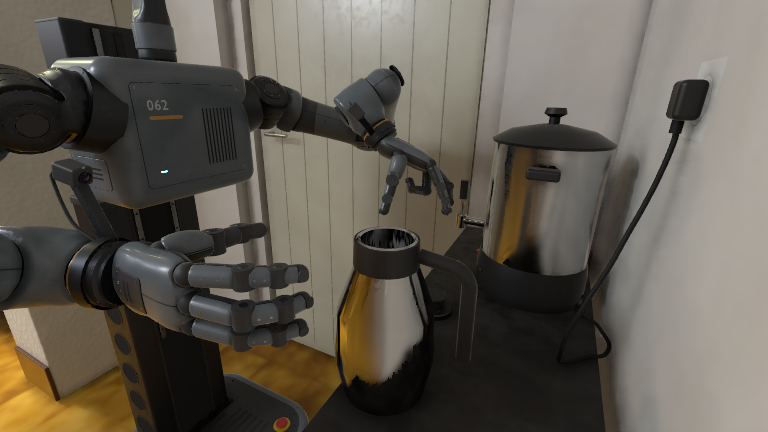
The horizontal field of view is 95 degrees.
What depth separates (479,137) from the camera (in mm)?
1036

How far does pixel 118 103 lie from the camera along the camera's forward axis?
1.767 feet

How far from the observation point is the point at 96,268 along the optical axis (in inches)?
11.64

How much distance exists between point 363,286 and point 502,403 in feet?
0.795

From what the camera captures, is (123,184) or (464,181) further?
(464,181)

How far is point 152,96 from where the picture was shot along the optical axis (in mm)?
581

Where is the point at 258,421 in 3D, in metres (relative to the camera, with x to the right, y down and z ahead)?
(-0.374, 0.613, 1.048)

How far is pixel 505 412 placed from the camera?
1.422 ft

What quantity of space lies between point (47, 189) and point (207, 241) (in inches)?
55.16

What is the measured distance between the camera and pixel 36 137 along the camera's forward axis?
479mm

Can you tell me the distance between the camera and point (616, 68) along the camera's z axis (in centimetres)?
79.9

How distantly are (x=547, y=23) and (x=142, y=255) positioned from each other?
937 millimetres

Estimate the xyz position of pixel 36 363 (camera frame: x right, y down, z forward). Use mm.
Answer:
(-1350, 573, 1365)

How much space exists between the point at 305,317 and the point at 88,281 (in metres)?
1.432

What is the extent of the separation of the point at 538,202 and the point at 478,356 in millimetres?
264

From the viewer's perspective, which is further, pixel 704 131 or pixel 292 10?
pixel 292 10

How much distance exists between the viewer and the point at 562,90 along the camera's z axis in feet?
2.816

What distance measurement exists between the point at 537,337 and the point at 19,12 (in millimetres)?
1739

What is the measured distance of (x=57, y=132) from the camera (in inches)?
19.48

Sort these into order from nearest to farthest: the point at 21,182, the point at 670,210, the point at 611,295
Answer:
the point at 670,210 → the point at 611,295 → the point at 21,182

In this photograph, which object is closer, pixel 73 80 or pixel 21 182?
pixel 73 80

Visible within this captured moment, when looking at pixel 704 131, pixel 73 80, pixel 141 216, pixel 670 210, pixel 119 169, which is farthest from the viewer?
pixel 141 216

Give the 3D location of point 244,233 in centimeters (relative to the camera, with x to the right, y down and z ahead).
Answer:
(-14.8, 1.9, 37.2)
